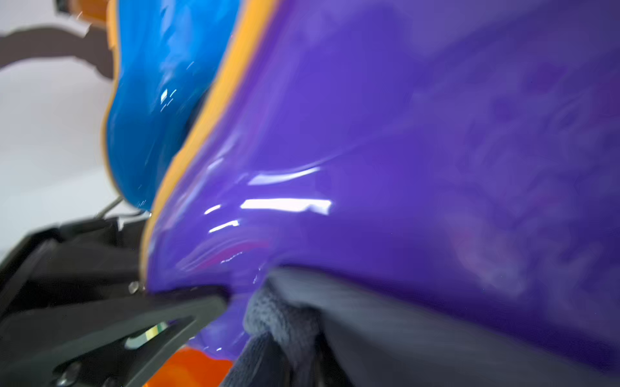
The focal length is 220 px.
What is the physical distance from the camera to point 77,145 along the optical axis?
19.29 inches

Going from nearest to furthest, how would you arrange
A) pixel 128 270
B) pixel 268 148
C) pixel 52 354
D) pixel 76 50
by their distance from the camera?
pixel 268 148 → pixel 52 354 → pixel 128 270 → pixel 76 50

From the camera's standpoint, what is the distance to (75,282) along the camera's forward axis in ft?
0.35

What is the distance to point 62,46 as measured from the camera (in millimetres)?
426

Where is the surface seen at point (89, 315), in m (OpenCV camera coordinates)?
(-0.087, 0.050, 0.089)

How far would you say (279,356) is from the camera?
64mm

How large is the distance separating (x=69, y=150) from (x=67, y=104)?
0.302 feet

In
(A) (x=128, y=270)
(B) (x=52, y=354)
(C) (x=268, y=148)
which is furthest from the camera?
(A) (x=128, y=270)

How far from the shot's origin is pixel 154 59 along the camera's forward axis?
0.23 meters

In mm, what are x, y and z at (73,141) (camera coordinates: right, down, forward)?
(-510, -92, 483)

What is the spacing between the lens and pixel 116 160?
247mm

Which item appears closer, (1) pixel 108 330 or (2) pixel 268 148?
(2) pixel 268 148

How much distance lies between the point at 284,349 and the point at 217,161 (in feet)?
0.18

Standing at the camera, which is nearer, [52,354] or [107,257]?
[52,354]

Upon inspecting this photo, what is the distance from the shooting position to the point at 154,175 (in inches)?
10.54

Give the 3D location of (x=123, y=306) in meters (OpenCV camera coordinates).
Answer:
(-0.077, 0.049, 0.093)

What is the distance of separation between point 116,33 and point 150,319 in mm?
281

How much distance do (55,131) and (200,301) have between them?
618 millimetres

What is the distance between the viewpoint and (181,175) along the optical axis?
0.07 metres

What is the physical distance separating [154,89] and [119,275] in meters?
0.21

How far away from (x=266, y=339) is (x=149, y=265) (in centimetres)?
6.2

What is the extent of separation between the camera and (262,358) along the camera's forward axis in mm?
62
